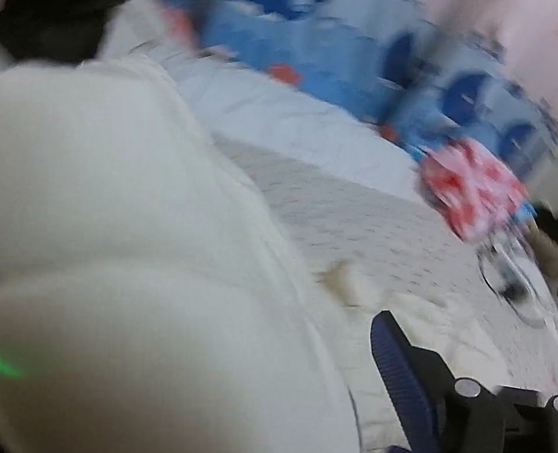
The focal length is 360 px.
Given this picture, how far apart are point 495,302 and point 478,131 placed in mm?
733

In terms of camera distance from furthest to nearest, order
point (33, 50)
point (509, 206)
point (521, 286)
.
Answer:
point (509, 206), point (521, 286), point (33, 50)

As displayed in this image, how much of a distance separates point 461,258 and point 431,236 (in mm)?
91

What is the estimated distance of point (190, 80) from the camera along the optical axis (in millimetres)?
696

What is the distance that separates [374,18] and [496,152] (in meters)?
0.71

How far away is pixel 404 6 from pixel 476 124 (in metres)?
0.48

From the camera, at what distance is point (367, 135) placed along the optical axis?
894 mm

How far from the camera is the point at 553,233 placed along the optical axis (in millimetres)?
1275

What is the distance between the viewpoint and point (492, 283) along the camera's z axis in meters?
0.70

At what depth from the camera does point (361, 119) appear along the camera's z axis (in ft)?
3.63

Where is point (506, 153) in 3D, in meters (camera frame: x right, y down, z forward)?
(0.915, -0.297, 1.201)

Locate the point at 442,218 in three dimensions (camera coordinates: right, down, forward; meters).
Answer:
(0.408, -0.019, 0.824)

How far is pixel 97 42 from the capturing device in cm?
55.6

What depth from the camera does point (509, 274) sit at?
2.517ft

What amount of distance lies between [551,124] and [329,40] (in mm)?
1048

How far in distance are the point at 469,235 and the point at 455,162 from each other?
203 mm

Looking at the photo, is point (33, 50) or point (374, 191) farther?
point (374, 191)

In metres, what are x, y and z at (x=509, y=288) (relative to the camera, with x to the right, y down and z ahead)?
(0.560, 0.148, 0.723)

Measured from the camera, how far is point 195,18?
0.89 m

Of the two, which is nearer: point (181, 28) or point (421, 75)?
point (181, 28)

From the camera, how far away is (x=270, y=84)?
895 millimetres

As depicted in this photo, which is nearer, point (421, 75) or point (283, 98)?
point (283, 98)

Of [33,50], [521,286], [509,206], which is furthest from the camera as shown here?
[509,206]
